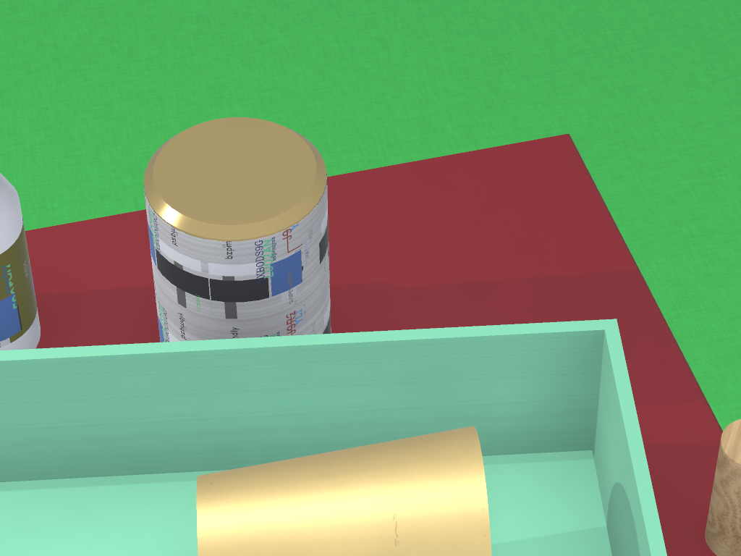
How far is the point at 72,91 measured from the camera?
251.8 centimetres

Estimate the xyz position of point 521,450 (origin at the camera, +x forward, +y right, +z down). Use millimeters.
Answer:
(875, 63, 72)

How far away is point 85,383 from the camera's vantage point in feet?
2.718

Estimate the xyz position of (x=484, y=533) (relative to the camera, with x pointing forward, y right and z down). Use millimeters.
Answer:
(745, 41, 91)

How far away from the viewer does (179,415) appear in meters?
0.845

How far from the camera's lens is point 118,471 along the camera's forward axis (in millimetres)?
867

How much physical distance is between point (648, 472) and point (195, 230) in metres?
0.199

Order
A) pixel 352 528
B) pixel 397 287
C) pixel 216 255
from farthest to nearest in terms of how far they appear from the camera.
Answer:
1. pixel 397 287
2. pixel 216 255
3. pixel 352 528

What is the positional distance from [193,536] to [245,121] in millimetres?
171

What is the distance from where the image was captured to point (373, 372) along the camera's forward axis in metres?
0.835

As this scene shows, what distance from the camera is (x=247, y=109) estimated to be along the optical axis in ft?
8.176

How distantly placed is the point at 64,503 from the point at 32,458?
2.3cm

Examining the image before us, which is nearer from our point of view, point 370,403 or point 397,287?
point 370,403

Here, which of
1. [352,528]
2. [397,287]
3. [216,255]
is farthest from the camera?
[397,287]

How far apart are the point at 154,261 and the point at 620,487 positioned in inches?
8.31

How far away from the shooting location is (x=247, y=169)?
84.4 centimetres

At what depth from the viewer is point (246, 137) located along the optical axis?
858 millimetres

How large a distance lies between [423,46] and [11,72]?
0.504 m

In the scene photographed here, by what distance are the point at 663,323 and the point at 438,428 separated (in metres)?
0.133

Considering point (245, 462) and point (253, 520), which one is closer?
point (253, 520)

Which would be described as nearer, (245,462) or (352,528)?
(352,528)

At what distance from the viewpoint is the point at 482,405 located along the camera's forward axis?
85.3 cm

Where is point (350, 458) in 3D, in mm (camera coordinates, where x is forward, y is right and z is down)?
(772, -7, 67)
